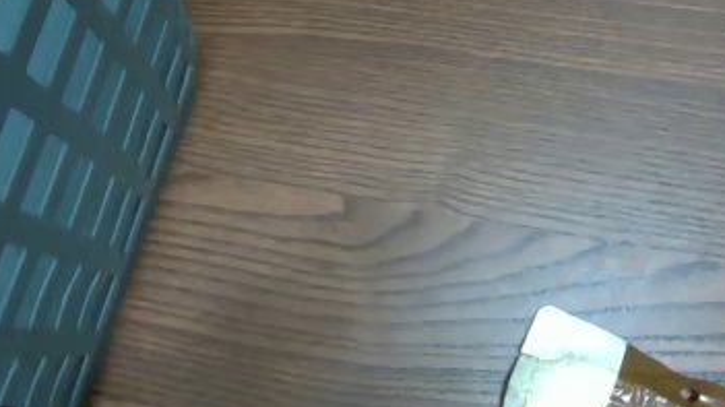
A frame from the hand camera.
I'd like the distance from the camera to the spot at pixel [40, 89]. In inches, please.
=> 8.3
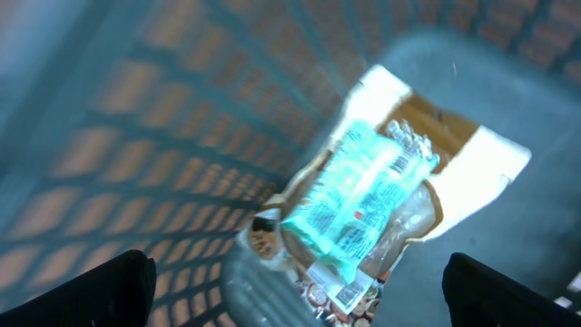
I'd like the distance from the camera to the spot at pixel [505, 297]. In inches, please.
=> 2.7
